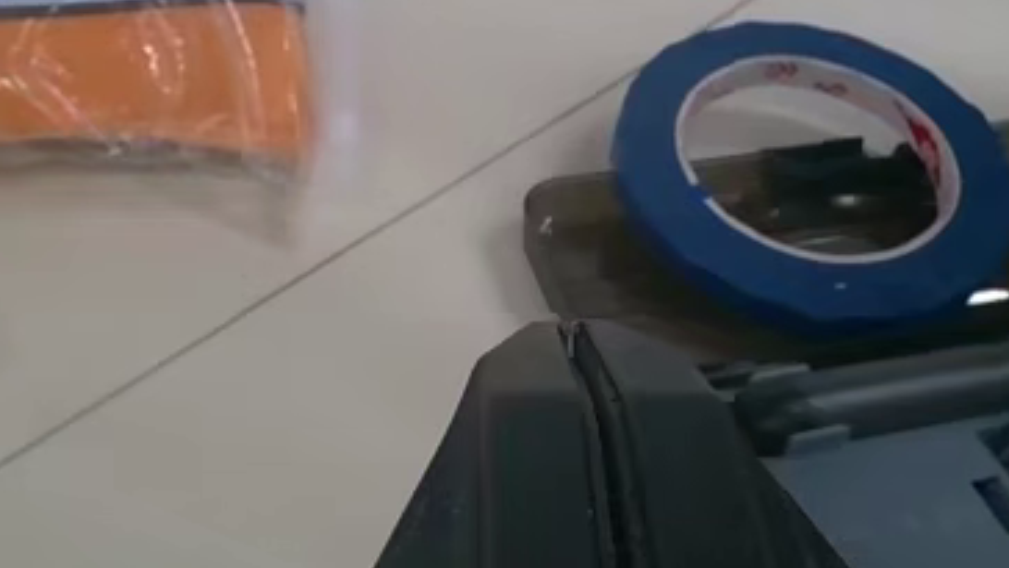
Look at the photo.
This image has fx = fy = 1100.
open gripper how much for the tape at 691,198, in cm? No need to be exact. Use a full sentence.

Side to side, the width of the tape at 691,198 is about 11 centimeters.

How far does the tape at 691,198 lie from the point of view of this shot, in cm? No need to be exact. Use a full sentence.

The tape at 691,198 appears at a camera distance of 29 centimeters.

